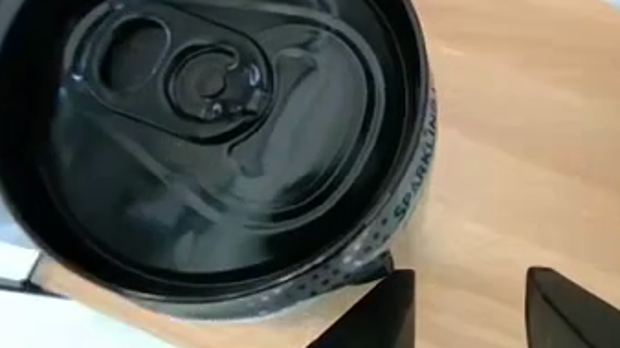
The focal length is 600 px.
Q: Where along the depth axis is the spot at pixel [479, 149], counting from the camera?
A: 22.5 cm
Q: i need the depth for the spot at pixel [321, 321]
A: 21.7 cm
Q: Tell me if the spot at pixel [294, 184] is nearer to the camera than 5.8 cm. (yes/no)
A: no
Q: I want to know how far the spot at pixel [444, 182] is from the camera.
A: 22.4 cm
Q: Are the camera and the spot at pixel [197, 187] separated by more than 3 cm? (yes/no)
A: yes
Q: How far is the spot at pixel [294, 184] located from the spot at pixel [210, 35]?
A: 2.4 cm
